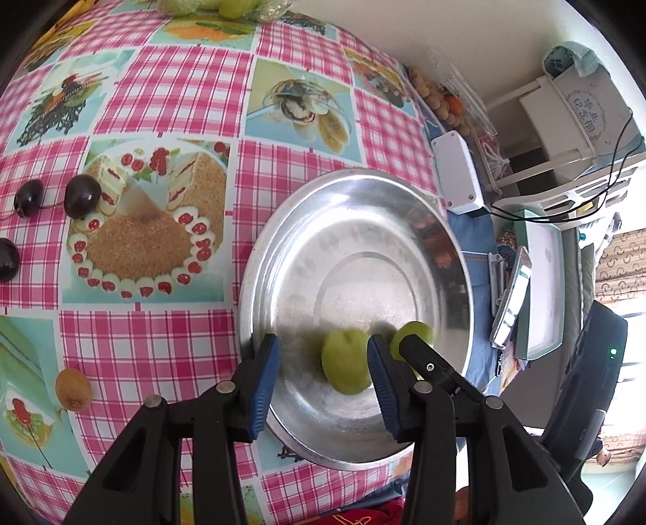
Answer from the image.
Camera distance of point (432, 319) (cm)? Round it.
About 24 centimetres.
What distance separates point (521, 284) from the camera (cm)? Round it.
Roughly 32 centimetres.
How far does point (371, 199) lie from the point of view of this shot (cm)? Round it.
Around 19 centimetres.
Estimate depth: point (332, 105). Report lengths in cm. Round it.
Maybe 21 centimetres.
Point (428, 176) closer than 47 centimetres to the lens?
yes
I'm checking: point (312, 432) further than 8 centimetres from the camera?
yes
